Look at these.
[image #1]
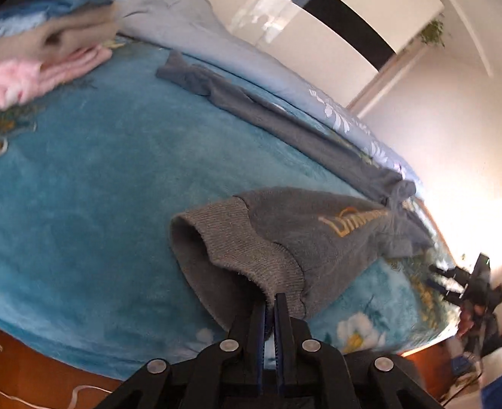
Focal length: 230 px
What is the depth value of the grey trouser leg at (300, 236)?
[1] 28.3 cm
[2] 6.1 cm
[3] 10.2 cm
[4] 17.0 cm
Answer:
4
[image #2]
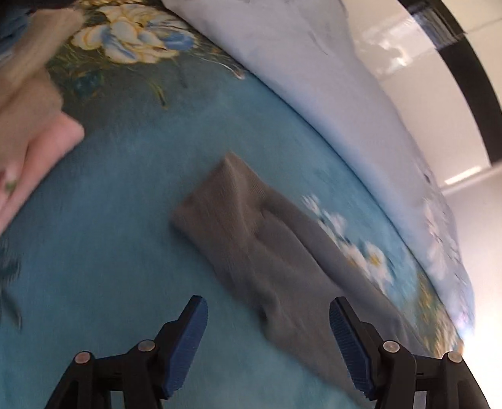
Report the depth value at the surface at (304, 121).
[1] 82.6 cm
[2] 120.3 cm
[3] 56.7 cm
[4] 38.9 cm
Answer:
4
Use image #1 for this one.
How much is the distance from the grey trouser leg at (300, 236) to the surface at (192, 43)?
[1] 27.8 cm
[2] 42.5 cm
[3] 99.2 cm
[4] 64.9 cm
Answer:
4
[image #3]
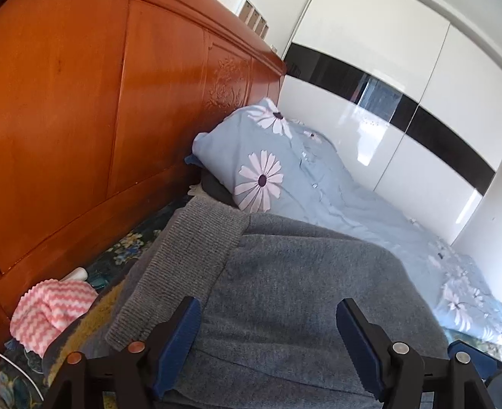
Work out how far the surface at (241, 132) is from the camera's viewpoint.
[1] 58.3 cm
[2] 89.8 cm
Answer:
1
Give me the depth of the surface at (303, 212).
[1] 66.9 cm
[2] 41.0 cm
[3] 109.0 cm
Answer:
1
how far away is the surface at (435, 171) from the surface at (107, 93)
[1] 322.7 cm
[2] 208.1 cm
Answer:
2
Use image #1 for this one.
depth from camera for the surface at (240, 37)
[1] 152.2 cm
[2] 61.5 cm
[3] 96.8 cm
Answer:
1
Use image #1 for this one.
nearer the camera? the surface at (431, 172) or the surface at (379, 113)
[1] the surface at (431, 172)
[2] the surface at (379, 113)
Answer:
1
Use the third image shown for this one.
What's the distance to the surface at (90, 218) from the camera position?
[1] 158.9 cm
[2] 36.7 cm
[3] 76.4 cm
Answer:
2
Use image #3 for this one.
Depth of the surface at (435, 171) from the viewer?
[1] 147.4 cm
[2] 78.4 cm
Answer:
1
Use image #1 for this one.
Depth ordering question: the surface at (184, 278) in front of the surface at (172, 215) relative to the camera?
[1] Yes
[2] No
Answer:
1
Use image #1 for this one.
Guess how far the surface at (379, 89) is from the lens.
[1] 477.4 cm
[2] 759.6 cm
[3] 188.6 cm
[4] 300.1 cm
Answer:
4
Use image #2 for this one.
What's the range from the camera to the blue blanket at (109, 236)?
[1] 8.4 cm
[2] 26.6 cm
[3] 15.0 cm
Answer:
3
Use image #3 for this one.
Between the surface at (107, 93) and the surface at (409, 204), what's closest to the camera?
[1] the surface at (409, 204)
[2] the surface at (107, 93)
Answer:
2
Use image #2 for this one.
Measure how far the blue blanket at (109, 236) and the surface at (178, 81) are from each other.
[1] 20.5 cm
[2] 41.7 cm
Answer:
1
